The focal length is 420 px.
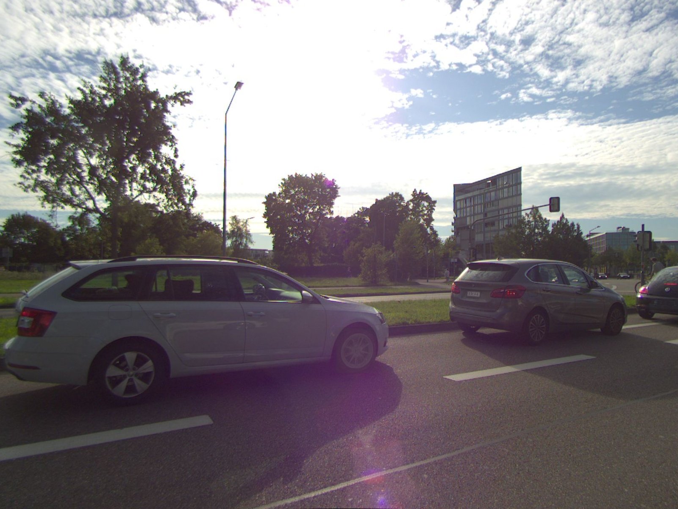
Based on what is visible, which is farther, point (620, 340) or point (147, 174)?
point (147, 174)

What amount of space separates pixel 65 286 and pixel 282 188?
7686 centimetres

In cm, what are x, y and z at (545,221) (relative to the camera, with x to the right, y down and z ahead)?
(3918, -601, 7810)

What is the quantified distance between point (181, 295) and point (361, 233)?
73530 mm

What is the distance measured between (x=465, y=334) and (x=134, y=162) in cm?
1824

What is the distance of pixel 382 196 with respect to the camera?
7892 cm

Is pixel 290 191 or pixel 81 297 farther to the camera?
pixel 290 191

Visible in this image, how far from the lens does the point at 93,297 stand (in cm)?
411

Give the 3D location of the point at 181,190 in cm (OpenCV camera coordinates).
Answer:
(-793, -308, 2120)

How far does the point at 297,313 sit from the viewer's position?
16.9 feet

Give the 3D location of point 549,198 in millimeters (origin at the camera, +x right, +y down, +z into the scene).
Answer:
(14368, -3660, 28154)

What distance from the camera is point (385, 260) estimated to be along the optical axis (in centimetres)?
4029

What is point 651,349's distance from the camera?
7.03m

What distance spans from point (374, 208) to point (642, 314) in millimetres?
68989

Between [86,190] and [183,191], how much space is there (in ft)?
14.0

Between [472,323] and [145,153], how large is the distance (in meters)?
18.1

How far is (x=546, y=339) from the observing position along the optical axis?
25.5 ft

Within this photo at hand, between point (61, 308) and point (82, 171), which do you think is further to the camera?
point (82, 171)

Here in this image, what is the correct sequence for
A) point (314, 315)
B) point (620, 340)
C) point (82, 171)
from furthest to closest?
point (82, 171)
point (620, 340)
point (314, 315)

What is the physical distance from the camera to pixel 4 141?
728 inches

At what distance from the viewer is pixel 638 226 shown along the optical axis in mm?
20775

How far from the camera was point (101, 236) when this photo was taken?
22247mm

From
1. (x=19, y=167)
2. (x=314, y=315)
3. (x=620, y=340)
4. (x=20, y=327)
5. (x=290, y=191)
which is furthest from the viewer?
(x=290, y=191)
